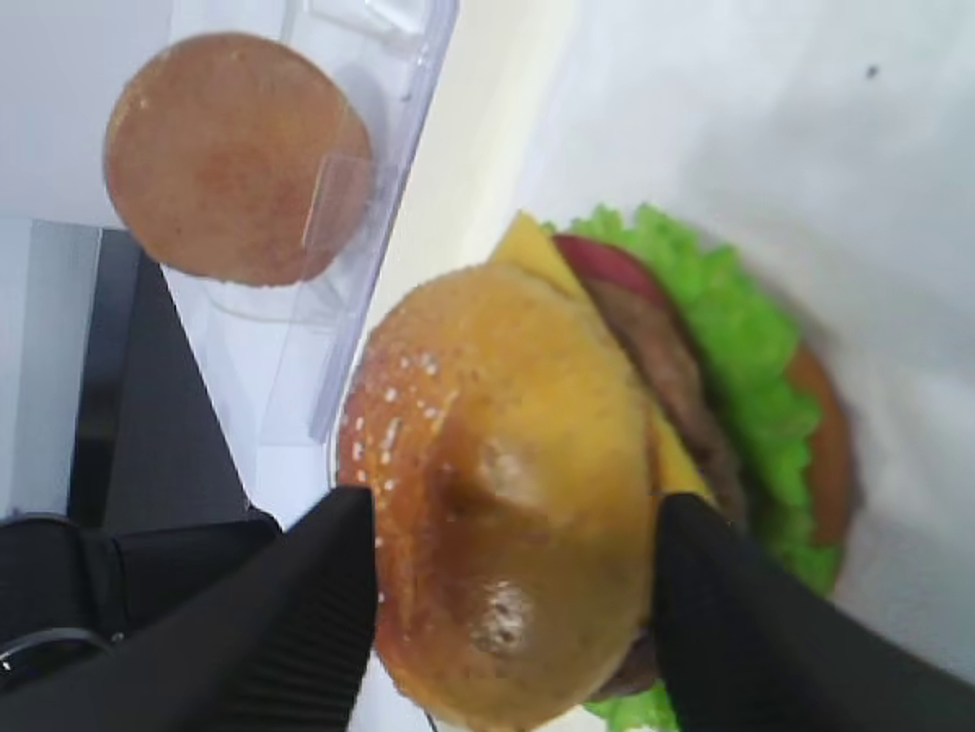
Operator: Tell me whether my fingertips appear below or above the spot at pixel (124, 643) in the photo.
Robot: Above.
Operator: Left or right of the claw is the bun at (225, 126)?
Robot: Left.
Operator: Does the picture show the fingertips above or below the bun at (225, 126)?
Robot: Below.
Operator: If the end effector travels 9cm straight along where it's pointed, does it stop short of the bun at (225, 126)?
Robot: Yes.
